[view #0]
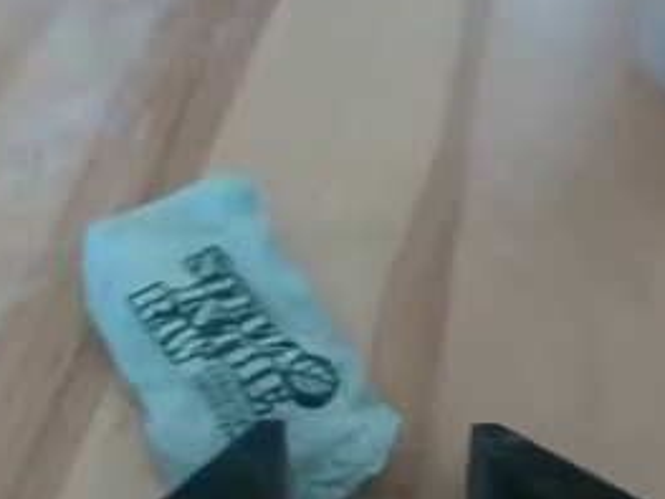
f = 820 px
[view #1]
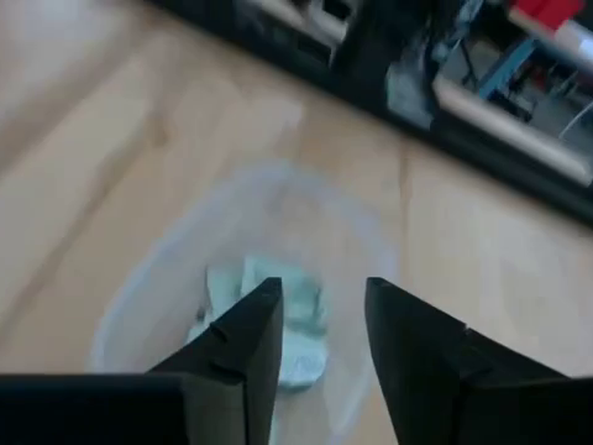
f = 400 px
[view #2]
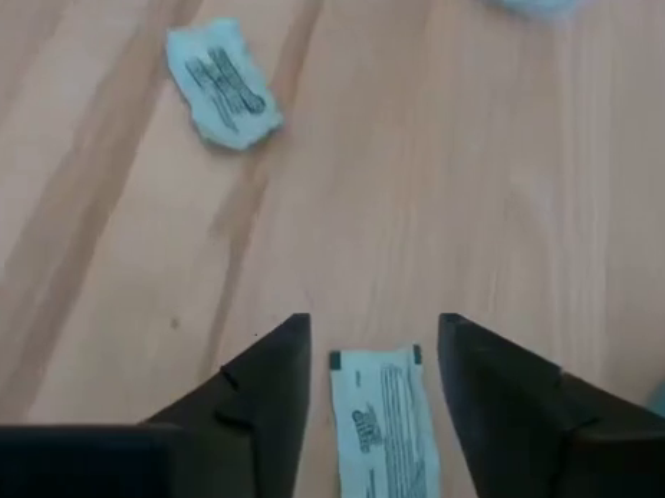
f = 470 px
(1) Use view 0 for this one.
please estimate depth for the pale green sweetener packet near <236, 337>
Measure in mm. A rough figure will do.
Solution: 114 millimeters, roughly.
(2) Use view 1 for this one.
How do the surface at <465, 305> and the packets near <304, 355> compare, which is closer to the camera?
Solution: The packets near <304, 355> is closest.
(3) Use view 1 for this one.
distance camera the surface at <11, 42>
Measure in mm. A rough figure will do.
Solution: 247 millimeters.
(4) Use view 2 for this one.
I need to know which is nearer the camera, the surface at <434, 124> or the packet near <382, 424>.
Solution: The packet near <382, 424> is in front.
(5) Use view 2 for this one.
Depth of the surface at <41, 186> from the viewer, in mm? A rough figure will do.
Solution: 157 millimeters or so.
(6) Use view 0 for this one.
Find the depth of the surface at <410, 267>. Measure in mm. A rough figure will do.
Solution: Its depth is about 131 millimeters.
